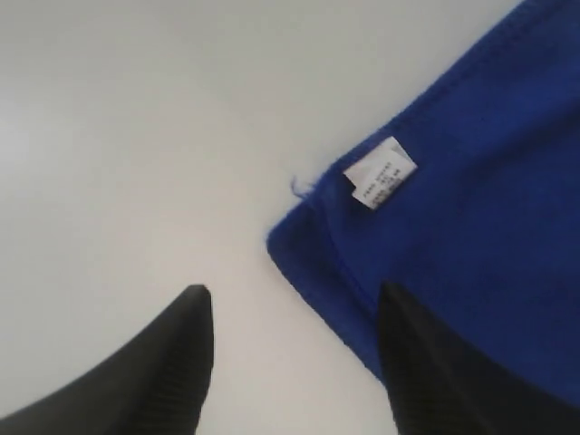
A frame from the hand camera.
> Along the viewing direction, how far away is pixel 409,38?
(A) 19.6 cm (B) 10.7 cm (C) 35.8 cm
A
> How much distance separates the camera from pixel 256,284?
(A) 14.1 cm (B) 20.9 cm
B
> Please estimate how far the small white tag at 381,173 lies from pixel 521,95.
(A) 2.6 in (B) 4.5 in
A
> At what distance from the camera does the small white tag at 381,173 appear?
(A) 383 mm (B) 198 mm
B
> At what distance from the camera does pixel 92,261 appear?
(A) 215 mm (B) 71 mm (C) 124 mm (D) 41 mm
A
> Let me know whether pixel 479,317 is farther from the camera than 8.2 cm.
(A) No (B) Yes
B
